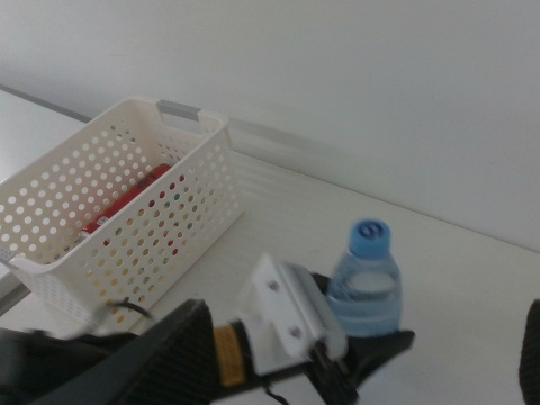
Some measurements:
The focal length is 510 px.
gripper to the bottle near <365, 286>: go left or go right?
right

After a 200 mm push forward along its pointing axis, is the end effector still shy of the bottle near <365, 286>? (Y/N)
Y

